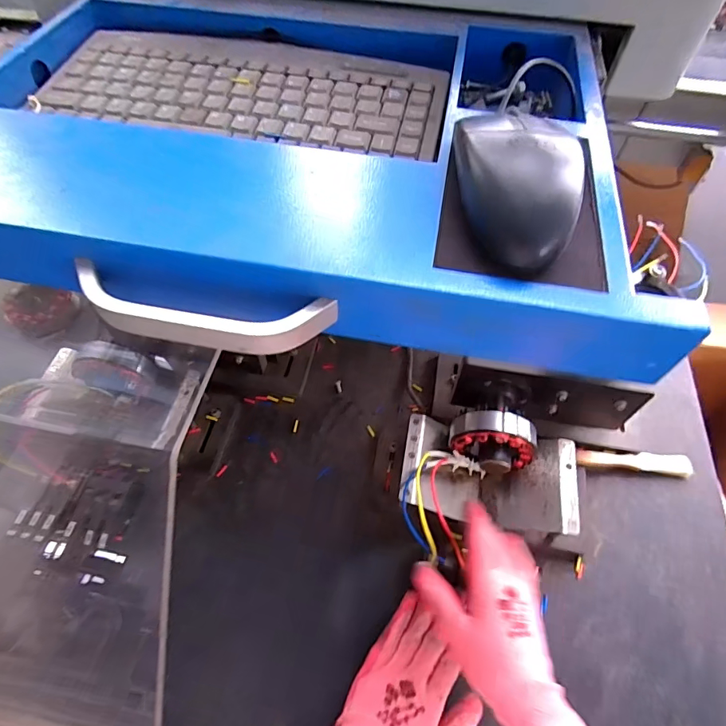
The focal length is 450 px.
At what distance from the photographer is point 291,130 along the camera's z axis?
1.016 feet

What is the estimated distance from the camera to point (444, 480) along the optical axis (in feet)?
1.628

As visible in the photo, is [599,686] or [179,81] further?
[599,686]

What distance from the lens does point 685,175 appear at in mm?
449

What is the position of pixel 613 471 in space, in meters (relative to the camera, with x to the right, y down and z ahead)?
(0.299, 0.130, 0.537)

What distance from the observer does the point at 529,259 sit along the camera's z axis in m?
0.213

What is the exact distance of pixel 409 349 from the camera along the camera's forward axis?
630 millimetres

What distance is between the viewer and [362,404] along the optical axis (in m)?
0.585

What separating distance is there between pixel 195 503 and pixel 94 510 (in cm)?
10.1

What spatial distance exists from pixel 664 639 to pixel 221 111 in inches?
24.53

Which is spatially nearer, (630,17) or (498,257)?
(498,257)

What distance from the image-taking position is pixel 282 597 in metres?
0.467

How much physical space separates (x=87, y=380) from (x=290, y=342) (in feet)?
1.251

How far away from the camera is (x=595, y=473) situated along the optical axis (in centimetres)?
53.3

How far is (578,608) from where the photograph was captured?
467 mm

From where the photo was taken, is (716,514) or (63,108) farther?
(716,514)

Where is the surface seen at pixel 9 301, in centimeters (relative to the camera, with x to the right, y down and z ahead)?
(-47.7, -8.3, 60.7)

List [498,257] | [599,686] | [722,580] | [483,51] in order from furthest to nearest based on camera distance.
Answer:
1. [722,580]
2. [599,686]
3. [483,51]
4. [498,257]

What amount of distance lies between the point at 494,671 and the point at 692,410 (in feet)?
1.491

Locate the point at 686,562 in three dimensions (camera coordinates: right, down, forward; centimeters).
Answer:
(35.0, 21.6, 48.7)

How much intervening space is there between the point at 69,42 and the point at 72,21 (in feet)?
0.063

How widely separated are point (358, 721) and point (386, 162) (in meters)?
0.441

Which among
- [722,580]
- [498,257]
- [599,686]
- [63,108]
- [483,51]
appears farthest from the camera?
[722,580]
